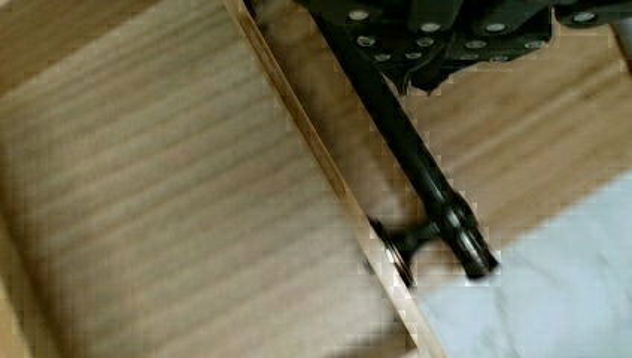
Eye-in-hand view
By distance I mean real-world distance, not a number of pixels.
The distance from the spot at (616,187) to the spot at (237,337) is 32.2cm.
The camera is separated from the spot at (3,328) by 27.3cm.
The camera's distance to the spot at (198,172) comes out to 38.7cm.
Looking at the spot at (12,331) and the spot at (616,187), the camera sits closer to the spot at (12,331).
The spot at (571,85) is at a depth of 37.0cm.
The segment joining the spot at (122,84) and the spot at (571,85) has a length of 37.5cm.
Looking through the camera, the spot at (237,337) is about 36.3cm away.
